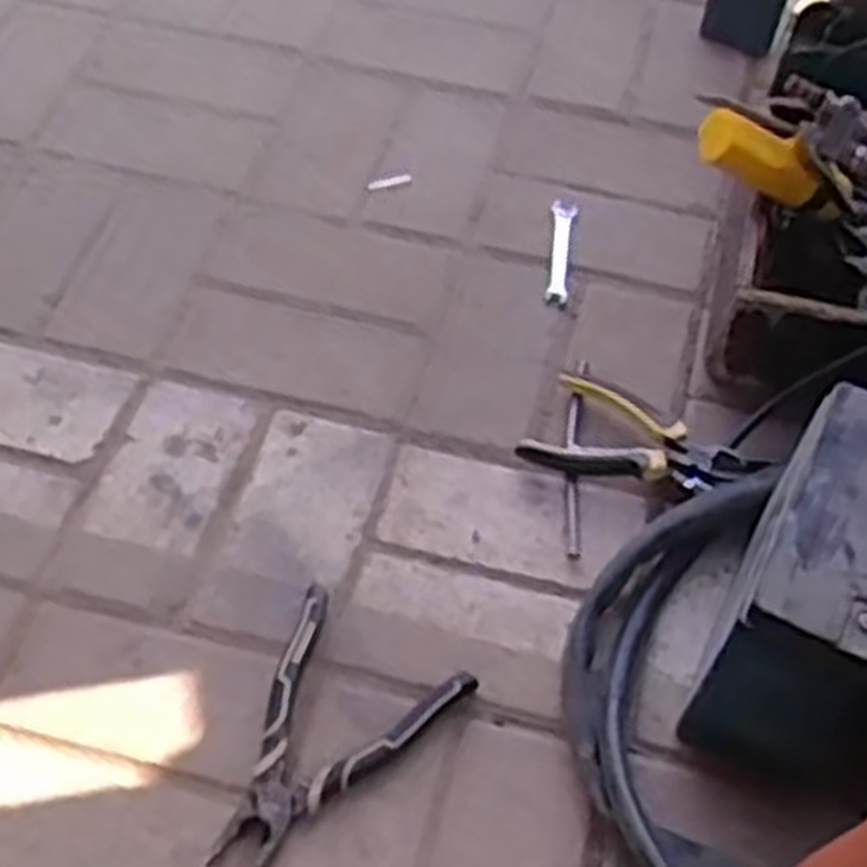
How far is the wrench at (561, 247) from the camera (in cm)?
99.5
